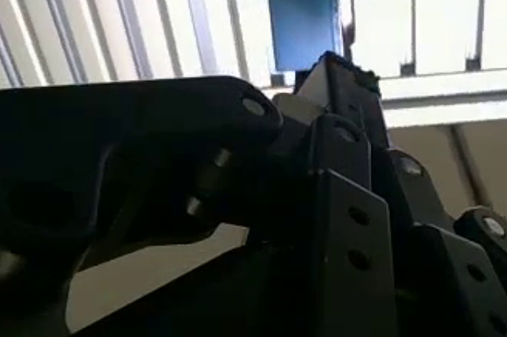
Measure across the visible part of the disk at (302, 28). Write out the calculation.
True size ≈ 2.0 cm
Edge pixels: (272, 31), (338, 25)
Size in pixels = √((338 - 272)² + (31 - 25)²) = 66 px
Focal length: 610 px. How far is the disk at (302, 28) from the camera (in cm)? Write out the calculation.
Distance from the camera = focal length · true size / size in pixels = 610 · 2.0 / 66 = 18.5 cm
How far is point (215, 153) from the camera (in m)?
0.098
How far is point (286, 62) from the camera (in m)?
0.189
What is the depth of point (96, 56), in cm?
36.2
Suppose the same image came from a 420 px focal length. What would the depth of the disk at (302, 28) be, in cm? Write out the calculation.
Distance from the camera = focal length · true size / size in pixels = 420 · 2.0 / 66 = 12.7 cm
